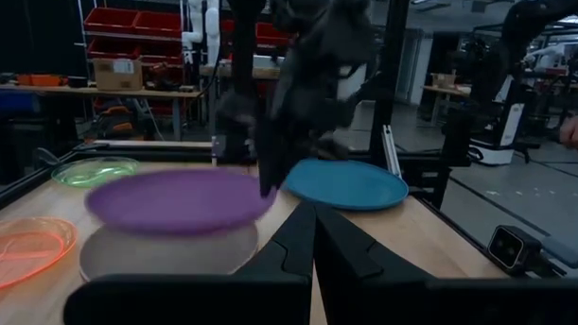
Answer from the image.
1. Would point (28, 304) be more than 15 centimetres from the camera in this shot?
yep
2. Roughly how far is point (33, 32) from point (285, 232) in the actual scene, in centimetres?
420.0 centimetres
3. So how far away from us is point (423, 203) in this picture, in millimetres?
606 millimetres
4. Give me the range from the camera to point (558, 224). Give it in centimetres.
241.1 centimetres
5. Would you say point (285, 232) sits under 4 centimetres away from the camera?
nope
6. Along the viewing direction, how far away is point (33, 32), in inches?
122.2 inches
